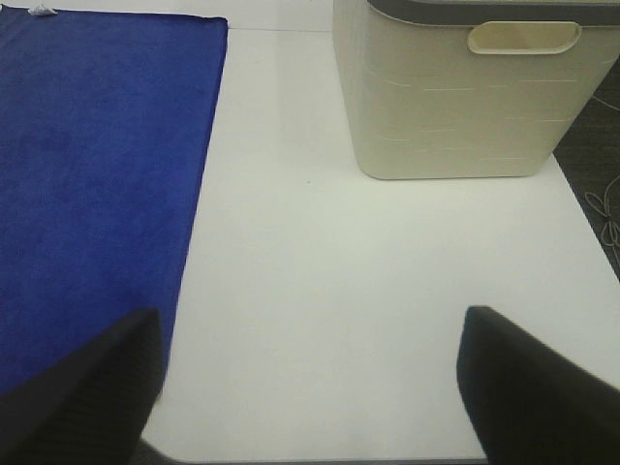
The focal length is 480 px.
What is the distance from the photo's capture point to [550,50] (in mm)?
388

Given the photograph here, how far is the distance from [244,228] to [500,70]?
27.1 cm

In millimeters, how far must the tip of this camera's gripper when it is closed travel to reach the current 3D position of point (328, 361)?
287

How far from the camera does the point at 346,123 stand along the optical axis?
0.59m

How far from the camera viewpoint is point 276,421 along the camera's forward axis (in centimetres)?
36.2

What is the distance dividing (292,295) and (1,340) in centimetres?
23.6

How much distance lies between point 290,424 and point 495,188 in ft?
1.09

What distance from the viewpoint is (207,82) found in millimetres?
630

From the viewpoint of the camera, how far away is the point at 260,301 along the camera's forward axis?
0.43m

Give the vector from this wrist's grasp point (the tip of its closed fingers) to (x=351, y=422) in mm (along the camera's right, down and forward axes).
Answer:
(30, 123, 244)

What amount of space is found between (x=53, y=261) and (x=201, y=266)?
132mm

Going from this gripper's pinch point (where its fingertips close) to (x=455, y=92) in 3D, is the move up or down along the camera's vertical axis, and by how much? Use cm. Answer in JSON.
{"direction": "up", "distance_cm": 14.0}

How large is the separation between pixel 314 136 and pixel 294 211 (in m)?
0.12

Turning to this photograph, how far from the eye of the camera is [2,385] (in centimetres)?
36.9

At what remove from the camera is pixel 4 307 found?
1.346 feet

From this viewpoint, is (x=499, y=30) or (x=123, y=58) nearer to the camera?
(x=499, y=30)

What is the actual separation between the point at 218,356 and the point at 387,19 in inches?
11.71

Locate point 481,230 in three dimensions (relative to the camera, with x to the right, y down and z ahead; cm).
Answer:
(17.4, 1.4, 49.3)

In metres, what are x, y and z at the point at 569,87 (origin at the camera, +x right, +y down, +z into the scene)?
(0.227, -0.113, 0.430)

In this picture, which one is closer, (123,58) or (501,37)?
(501,37)

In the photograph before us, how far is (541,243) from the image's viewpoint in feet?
1.59

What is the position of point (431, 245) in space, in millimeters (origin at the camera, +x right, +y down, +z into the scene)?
(119, 29, 476)

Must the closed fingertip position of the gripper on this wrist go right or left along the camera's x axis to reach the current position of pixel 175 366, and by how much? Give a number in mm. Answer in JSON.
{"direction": "left", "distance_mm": 106}

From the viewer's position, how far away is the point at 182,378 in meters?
0.38
